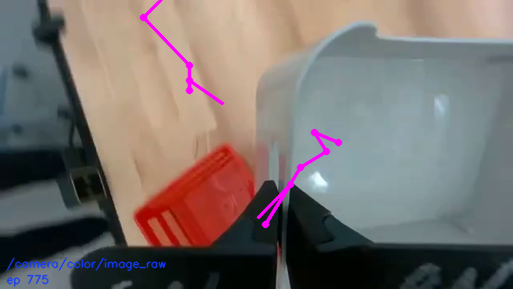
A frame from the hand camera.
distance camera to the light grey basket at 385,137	17.1 cm
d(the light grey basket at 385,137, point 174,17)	32.1 cm
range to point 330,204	17.7 cm
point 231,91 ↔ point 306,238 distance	29.3 cm
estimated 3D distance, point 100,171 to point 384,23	42.7 cm
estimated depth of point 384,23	29.6 cm
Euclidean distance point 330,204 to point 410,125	7.6 cm
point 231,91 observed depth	33.9 cm
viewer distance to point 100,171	38.1 cm
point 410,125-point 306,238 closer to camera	point 306,238
